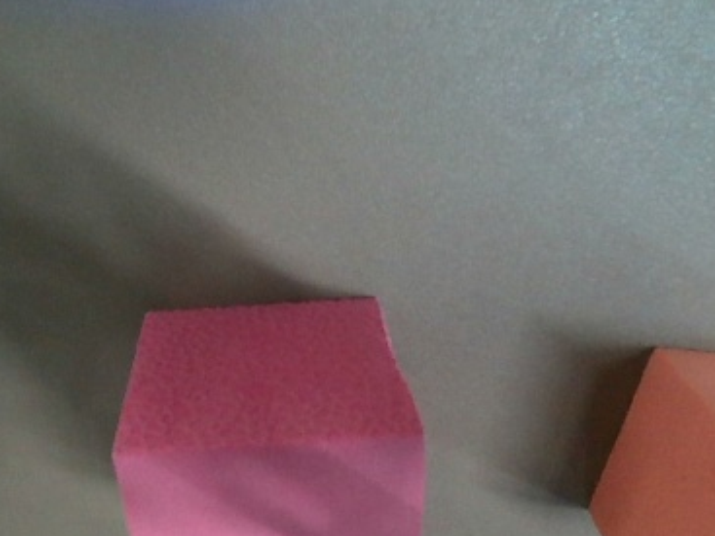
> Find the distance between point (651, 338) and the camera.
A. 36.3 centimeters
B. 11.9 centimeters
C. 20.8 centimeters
C. 20.8 centimeters
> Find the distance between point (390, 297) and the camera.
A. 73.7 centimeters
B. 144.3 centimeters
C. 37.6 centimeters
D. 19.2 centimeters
D. 19.2 centimeters
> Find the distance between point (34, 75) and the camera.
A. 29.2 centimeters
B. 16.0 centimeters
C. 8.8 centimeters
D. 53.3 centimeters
B. 16.0 centimeters
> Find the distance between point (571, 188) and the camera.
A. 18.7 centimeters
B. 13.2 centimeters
A. 18.7 centimeters
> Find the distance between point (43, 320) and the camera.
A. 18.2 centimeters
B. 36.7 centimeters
A. 18.2 centimeters
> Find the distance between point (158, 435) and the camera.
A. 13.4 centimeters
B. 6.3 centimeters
A. 13.4 centimeters
